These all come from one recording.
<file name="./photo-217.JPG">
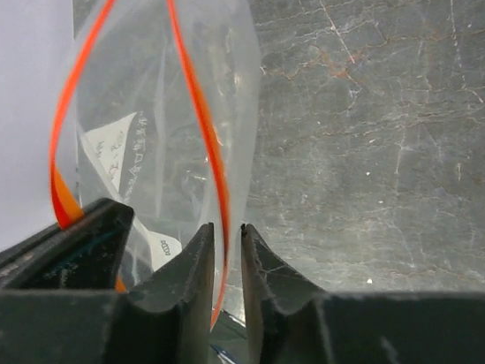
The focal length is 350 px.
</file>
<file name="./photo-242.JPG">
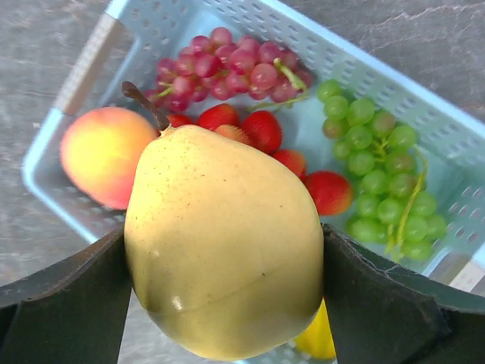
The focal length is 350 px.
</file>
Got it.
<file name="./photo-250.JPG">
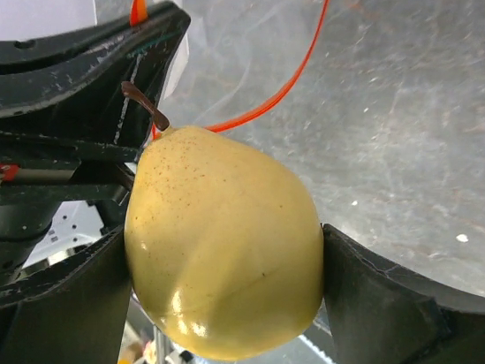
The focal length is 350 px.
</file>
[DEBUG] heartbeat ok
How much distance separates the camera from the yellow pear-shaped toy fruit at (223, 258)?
10.2 centimeters

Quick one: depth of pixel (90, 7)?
62.2 centimeters

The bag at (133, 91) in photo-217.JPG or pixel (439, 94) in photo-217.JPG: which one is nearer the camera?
pixel (439, 94) in photo-217.JPG

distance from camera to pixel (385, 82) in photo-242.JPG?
21.6 centimeters

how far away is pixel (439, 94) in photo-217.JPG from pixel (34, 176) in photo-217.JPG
67.8 centimeters

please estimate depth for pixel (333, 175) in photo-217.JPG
31.5 centimeters

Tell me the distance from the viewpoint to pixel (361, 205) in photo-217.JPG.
30.2 centimeters

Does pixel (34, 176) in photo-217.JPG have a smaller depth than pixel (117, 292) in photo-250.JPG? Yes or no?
no

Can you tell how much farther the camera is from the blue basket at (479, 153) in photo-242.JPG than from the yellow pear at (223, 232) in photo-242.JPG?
11.8 centimeters

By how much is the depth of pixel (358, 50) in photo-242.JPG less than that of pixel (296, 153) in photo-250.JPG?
17.9 centimeters

